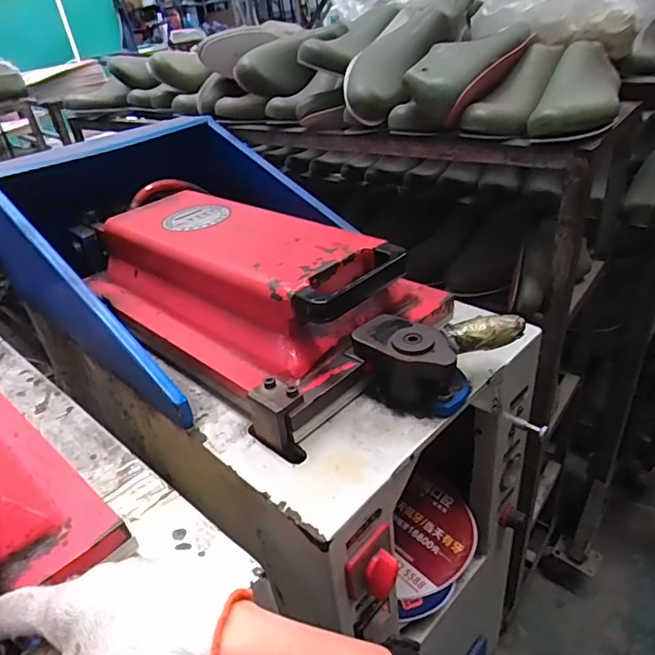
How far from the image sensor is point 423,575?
73.4cm

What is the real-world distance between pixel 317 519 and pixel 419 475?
1.329 feet

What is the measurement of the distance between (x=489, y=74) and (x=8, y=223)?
0.668 m

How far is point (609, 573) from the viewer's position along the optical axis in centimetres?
126.6

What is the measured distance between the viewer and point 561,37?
76.9 centimetres

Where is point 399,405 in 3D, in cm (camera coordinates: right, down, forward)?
(7.7, 8.4, 55.4)

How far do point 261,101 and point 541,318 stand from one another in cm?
59.8

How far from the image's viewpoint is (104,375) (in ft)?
2.360

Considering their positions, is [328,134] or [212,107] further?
[212,107]

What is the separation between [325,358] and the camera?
0.571 metres

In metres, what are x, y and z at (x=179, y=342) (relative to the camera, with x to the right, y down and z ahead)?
(-0.182, 0.019, 0.637)

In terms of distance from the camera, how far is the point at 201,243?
65.9cm

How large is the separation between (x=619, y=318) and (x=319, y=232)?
2.287ft

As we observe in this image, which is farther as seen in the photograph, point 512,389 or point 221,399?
point 512,389

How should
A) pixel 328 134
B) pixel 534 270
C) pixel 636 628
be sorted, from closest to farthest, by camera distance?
pixel 534 270 → pixel 328 134 → pixel 636 628

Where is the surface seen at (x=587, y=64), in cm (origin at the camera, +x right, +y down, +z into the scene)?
(33.1, -33.4, 66.3)

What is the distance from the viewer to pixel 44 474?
470 millimetres

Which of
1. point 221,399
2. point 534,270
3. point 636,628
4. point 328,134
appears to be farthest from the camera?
point 636,628

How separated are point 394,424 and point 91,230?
0.596 meters

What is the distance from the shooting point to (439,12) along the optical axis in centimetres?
74.6

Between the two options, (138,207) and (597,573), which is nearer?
(138,207)

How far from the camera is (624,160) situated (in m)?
0.835

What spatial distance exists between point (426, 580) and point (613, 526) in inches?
36.27
